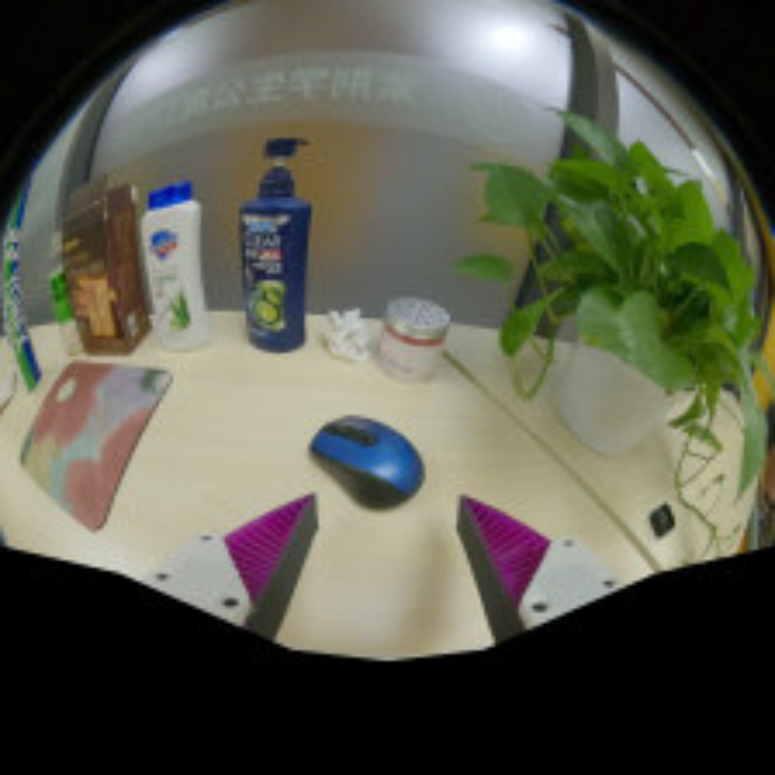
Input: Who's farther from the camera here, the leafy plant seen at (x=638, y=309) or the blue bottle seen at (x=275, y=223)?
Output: the blue bottle
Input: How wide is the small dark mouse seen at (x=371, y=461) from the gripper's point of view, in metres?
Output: about 0.053 m
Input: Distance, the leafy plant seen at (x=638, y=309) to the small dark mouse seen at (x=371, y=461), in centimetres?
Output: about 19.4 cm
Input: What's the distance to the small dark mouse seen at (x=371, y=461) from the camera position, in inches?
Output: about 8.1 in
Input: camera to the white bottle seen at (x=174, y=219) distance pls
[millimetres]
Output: about 209 mm
